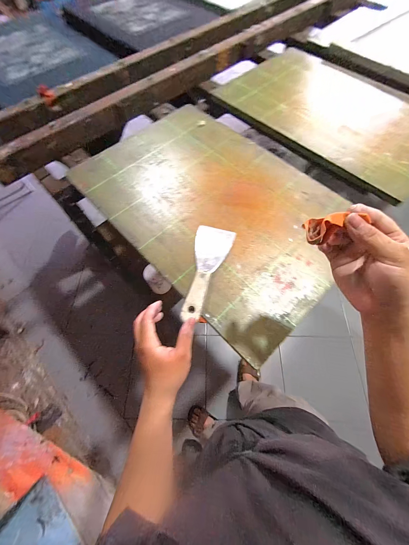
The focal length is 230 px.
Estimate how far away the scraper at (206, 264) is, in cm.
40.9
